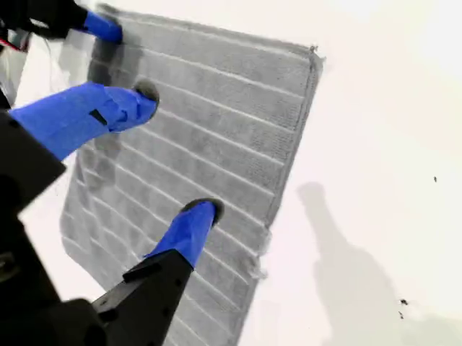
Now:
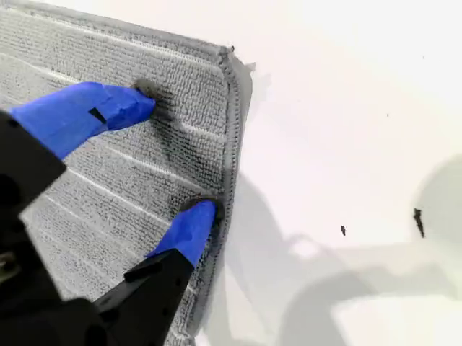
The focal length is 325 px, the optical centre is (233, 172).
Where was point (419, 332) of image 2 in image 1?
out of view
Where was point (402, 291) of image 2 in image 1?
out of view
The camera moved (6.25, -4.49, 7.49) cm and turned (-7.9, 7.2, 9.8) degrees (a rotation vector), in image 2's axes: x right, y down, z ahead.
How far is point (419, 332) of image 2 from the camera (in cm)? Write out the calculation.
In image 1: out of view, so can't triangulate
Estimated depth ≈ 11.5 cm
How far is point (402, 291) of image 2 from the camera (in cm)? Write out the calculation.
In image 1: out of view, so can't triangulate
Estimated depth ≈ 11.4 cm
